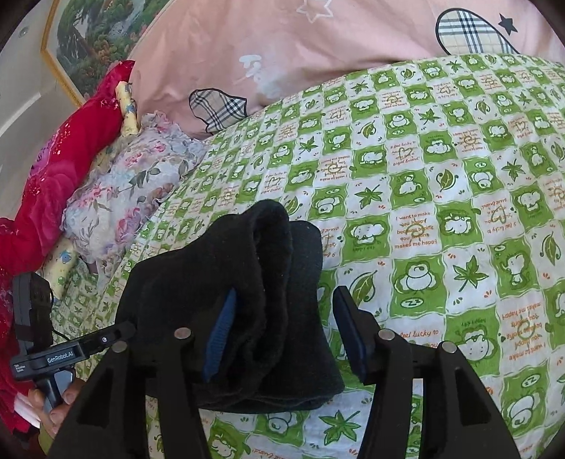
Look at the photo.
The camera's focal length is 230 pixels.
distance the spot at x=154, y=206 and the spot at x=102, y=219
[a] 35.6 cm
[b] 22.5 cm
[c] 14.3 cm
c
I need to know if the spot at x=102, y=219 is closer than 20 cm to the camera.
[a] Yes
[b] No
b
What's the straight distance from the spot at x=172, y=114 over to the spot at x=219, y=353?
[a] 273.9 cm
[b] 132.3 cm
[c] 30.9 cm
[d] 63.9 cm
d
